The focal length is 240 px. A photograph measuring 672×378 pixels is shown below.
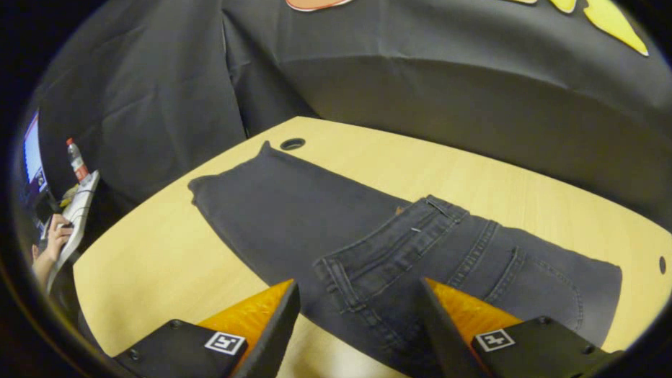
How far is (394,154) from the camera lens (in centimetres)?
39.8

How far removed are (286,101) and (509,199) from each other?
66.3 cm

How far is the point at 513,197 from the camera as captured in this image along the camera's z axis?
0.897ft

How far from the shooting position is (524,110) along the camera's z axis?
26.2 centimetres

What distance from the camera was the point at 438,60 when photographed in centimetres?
29.8

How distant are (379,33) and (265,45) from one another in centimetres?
37.9

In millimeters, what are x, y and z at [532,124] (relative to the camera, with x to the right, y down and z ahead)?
(322, -126, 267)

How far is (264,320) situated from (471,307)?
109 mm

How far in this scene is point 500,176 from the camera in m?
0.319

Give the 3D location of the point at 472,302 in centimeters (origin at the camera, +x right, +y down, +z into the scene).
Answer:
(7.5, 7.2, 9.9)

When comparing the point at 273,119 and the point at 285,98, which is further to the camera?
the point at 273,119

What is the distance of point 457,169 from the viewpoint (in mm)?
345

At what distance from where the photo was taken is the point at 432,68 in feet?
1.028

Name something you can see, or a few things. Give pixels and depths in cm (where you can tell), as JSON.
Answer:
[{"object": "red-capped bottle", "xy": [75, 155]}, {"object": "back pocket", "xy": [535, 272]}, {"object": "pale wood-grain counter", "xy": [166, 272], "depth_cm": 22.0}, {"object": "waistband", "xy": [391, 243]}]

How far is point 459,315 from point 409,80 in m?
0.407

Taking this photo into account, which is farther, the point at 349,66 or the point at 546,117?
the point at 349,66

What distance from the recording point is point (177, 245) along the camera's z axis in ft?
0.855
